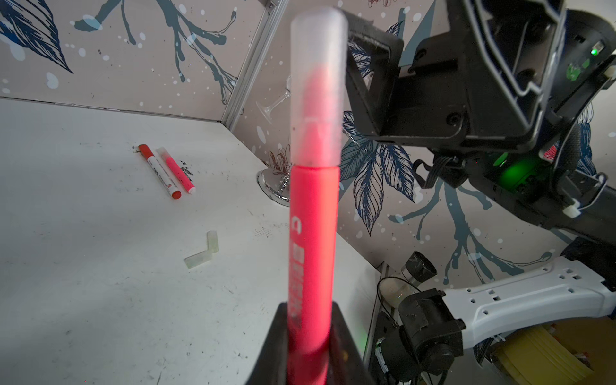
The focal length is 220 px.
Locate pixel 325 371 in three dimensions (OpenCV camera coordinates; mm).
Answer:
(5, 49, 62)

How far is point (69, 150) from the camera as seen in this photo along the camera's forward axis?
1.167 feet

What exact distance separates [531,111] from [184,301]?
0.37 meters

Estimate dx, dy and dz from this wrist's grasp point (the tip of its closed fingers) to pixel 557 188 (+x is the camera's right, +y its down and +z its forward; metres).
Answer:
(0.208, -0.050, 0.085)

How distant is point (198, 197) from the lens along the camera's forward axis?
440mm

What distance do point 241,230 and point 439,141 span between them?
38.5cm

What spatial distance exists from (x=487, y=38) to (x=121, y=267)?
1.277ft

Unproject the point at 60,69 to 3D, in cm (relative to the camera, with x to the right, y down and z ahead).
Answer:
(-48.3, -21.7, 42.4)

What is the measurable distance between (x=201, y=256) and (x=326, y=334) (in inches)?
13.17

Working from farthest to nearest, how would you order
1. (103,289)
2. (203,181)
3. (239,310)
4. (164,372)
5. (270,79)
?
(270,79)
(203,181)
(239,310)
(103,289)
(164,372)

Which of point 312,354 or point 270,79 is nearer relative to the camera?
point 312,354

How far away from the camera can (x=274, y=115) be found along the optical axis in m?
0.76

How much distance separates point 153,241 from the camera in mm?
321

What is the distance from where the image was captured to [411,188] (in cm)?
60.4

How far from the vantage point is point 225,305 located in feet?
1.02

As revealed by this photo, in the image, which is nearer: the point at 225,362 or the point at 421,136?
the point at 421,136

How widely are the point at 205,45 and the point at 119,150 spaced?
14.80 inches

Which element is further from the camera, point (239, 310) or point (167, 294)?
point (239, 310)

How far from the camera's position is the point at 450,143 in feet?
0.44

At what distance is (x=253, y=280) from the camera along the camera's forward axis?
0.37 meters

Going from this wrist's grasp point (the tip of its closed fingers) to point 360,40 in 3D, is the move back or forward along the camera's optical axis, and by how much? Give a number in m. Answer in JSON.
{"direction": "forward", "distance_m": 0.041}

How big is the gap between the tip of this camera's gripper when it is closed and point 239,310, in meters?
0.27

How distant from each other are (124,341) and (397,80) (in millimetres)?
351

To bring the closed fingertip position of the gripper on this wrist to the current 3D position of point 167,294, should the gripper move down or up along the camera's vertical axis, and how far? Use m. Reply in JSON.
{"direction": "down", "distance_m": 0.078}

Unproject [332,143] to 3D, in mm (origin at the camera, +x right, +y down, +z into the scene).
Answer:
(7, -11, 58)

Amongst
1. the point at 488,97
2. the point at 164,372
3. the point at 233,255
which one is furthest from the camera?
the point at 233,255

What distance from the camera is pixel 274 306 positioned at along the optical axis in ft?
1.16
